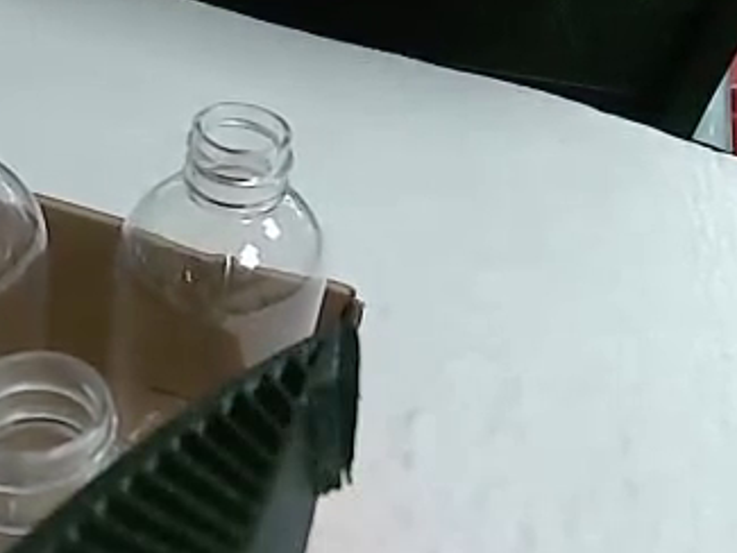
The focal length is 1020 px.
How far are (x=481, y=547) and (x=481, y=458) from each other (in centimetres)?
2.9

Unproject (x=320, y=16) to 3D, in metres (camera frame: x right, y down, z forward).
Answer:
(-0.030, -0.161, 0.627)

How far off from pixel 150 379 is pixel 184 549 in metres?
0.12

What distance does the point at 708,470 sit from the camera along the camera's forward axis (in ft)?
0.99

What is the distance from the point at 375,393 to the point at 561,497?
2.37 inches

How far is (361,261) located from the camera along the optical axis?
34.7cm

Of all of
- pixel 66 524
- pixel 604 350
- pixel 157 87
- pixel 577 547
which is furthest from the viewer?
pixel 157 87

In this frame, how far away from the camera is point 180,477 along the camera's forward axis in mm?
101

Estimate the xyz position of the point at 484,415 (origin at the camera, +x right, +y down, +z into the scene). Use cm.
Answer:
(3.4, 4.1, 30.3)

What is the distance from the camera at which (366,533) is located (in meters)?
0.27

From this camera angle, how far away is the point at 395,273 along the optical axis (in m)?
0.35

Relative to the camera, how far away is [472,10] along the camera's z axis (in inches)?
23.70

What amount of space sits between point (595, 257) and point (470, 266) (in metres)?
0.05

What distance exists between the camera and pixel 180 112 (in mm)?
395

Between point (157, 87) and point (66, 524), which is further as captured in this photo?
point (157, 87)

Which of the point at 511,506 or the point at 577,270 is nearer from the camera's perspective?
the point at 511,506

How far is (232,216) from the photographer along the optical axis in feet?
0.61

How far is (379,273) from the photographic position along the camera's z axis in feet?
1.13

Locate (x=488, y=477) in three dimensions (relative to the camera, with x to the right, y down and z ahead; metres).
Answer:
(0.033, 0.055, 0.286)

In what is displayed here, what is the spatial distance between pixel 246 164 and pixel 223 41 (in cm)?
27.4

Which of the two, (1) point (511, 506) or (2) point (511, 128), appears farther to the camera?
(2) point (511, 128)

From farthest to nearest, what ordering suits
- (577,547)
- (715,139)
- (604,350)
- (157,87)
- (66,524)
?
(715,139) → (157,87) → (604,350) → (577,547) → (66,524)

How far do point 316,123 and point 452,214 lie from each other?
0.07 m
